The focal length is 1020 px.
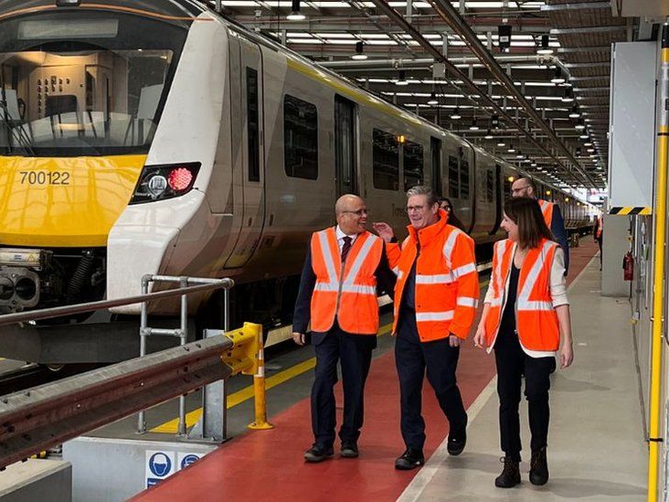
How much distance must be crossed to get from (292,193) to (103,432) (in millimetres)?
3991

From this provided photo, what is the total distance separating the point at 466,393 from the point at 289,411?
173 cm

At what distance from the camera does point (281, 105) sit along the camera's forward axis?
10.2m

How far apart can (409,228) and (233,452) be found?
1.88 meters

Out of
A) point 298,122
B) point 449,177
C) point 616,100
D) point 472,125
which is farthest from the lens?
point 472,125

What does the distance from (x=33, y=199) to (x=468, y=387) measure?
4158 millimetres

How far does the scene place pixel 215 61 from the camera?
8698 millimetres

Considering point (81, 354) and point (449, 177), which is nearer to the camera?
point (81, 354)

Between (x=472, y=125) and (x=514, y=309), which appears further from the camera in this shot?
(x=472, y=125)

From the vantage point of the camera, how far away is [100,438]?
702cm

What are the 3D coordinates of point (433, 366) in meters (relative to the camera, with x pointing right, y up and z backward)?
(0.62, -0.72, -6.34)

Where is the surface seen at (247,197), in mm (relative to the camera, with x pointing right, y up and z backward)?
(-793, 482, -9268)

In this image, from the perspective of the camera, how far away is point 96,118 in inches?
344

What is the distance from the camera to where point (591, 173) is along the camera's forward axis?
69.6m

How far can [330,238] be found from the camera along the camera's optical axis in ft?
22.2

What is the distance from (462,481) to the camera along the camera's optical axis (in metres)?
6.01

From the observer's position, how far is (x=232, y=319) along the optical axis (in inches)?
409

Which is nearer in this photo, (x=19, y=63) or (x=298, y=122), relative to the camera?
(x=19, y=63)

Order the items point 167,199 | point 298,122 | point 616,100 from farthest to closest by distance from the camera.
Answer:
point 298,122 > point 167,199 > point 616,100

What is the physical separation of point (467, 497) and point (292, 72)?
591cm

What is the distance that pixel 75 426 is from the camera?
17.2 feet

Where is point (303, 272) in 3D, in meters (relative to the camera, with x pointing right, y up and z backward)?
(-0.21, -0.14, -6.95)

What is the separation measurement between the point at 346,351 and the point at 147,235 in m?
2.35
